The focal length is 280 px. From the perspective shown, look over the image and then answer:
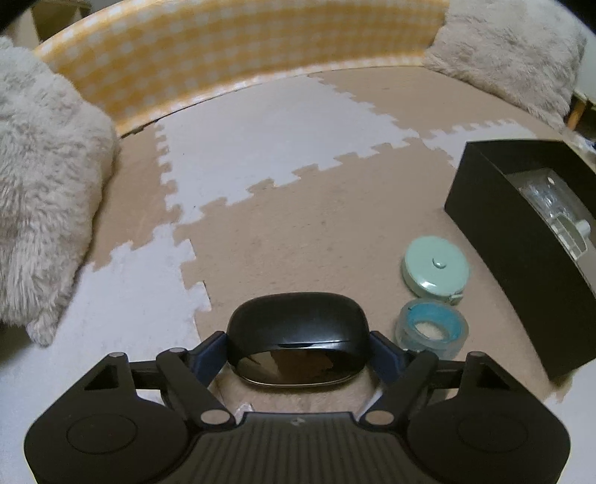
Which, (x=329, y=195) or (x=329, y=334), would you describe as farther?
(x=329, y=195)

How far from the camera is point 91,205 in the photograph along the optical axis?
0.747ft

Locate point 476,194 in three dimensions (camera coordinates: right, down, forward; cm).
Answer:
(13.3, -5.7, 16.9)

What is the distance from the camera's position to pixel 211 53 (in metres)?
0.329

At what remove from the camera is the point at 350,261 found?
0.195m

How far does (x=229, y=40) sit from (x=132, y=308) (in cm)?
41.9

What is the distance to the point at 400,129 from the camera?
296 mm

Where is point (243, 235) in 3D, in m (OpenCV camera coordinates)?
(-0.043, -0.029, 0.216)

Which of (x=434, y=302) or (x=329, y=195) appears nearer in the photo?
(x=434, y=302)

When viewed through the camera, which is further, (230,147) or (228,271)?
(230,147)

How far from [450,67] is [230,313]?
67.9 centimetres

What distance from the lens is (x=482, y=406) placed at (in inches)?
2.18

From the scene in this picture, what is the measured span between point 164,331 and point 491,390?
0.613 ft

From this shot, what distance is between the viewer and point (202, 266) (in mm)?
202

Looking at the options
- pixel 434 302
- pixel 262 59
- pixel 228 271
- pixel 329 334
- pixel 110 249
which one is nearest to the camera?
pixel 329 334

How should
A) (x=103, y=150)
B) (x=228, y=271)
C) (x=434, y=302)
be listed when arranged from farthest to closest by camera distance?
(x=103, y=150), (x=228, y=271), (x=434, y=302)

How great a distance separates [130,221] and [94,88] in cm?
27.8

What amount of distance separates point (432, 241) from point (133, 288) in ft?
0.761

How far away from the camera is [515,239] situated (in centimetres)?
14.4

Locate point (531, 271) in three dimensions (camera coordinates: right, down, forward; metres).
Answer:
(0.156, 0.000, 0.136)

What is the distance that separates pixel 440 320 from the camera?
151 mm

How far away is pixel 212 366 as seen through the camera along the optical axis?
12.2 centimetres

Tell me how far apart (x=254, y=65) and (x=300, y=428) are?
1.716 feet
